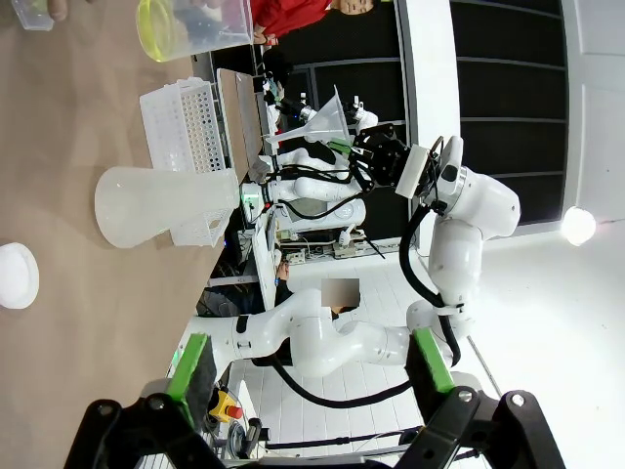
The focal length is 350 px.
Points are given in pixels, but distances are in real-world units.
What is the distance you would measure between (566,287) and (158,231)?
189.71 inches

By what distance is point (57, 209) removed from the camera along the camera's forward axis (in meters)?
0.29

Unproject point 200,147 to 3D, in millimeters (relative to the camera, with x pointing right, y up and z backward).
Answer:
(-233, 198, -706)

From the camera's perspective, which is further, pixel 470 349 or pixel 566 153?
pixel 566 153

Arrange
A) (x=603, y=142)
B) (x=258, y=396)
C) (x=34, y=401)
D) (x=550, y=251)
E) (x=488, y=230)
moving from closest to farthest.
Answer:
1. (x=34, y=401)
2. (x=488, y=230)
3. (x=258, y=396)
4. (x=603, y=142)
5. (x=550, y=251)

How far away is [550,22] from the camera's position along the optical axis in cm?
358.4

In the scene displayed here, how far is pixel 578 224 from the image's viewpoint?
243.0cm

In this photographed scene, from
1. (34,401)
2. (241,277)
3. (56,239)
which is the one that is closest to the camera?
(34,401)

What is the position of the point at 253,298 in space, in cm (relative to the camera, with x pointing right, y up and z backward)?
(-41.1, -41.2, -247.8)

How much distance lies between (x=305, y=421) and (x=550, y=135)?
512.8 centimetres

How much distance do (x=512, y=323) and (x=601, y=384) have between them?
1.26 meters

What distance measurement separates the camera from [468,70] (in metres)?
3.98

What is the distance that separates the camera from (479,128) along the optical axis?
4349 millimetres

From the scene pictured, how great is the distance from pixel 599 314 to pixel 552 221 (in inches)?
90.88

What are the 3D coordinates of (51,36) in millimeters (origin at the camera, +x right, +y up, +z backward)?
(-275, 216, -254)

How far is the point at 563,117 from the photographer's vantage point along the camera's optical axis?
13.913ft

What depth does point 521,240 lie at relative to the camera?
4.80m

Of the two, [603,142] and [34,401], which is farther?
[603,142]

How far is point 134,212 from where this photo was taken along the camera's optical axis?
0.36 meters

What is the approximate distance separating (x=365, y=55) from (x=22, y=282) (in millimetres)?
4521

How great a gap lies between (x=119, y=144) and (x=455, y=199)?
0.51 m

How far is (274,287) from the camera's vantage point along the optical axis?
2.34m

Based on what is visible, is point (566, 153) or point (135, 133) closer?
point (135, 133)
